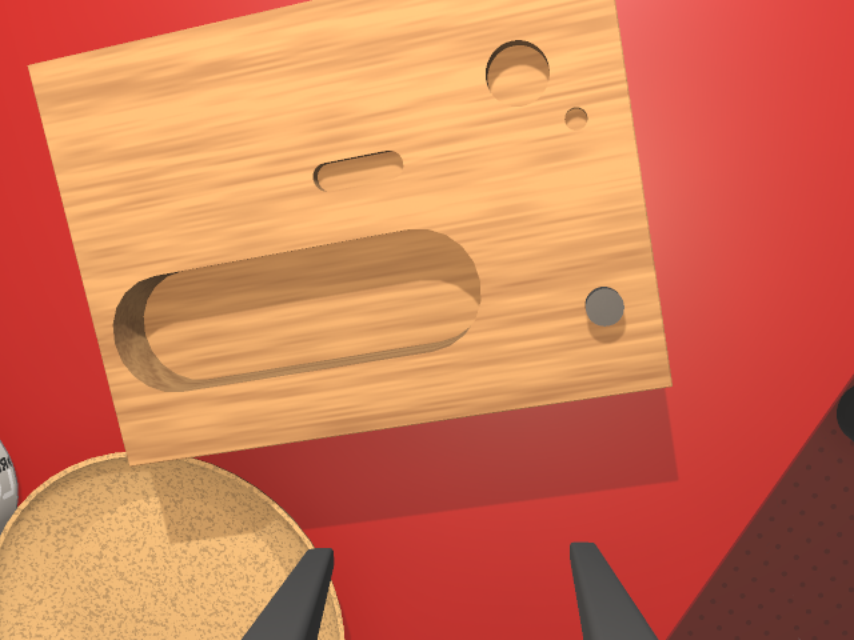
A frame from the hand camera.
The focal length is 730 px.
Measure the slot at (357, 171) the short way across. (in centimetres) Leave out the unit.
1.0
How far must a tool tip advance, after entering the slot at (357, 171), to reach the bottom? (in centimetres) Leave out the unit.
0.6
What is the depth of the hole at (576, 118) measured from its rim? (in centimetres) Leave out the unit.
0.4
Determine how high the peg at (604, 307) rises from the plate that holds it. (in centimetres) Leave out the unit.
0.7
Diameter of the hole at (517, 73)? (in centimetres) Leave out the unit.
2.3
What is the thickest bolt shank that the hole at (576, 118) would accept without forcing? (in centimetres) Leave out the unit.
0.8
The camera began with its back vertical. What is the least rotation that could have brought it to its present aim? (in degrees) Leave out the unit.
77
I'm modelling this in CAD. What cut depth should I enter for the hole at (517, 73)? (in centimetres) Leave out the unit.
0.9
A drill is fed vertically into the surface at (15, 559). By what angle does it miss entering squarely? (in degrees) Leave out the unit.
36
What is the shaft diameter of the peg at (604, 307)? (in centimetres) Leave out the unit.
1.4
